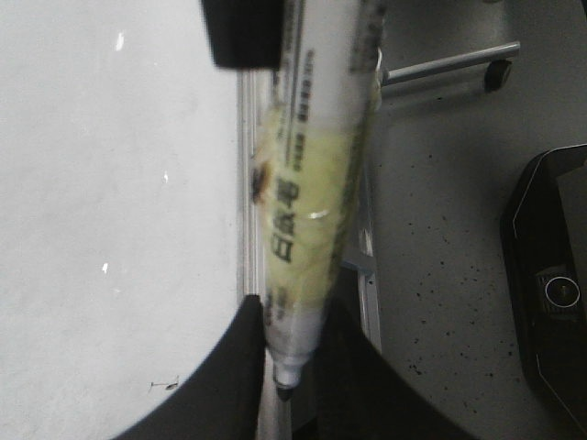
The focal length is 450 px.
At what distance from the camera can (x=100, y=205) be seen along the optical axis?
178 millimetres

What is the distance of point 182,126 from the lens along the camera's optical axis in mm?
205

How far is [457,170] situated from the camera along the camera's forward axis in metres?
0.998

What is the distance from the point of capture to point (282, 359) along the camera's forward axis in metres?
0.097

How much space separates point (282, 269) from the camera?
0.273ft

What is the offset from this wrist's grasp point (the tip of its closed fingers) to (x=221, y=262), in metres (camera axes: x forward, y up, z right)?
(0.075, 0.007, -0.030)

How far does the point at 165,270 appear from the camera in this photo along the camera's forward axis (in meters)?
0.181

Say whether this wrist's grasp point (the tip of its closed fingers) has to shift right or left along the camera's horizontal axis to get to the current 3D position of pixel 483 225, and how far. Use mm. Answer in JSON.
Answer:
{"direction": "right", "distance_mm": 396}

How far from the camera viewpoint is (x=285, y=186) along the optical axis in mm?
72

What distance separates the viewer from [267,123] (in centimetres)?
7.0

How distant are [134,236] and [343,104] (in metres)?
0.139

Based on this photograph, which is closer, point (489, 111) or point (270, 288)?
point (270, 288)

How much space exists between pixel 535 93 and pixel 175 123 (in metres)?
1.005

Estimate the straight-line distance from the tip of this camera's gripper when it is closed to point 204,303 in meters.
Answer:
0.078

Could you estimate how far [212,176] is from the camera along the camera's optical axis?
0.202 meters

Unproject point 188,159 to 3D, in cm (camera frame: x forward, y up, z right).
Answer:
(20.2, 1.9, -4.7)

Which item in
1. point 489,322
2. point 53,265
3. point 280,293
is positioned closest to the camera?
point 280,293

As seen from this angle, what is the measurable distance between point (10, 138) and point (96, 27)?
0.060 m

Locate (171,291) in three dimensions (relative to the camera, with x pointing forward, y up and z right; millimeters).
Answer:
(180, -36, -48)

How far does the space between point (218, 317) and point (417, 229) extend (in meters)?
0.859

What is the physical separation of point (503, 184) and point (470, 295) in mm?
244

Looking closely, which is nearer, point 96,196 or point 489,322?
point 96,196

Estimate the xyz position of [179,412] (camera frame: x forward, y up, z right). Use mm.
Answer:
(66, -30, -17)

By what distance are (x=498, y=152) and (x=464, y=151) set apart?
0.224 ft

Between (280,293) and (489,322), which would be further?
(489,322)

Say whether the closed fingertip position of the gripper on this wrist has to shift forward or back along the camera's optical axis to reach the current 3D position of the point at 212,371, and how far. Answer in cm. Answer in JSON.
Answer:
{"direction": "back", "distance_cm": 3.8}

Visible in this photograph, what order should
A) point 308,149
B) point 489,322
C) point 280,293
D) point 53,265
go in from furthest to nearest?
1. point 489,322
2. point 53,265
3. point 280,293
4. point 308,149
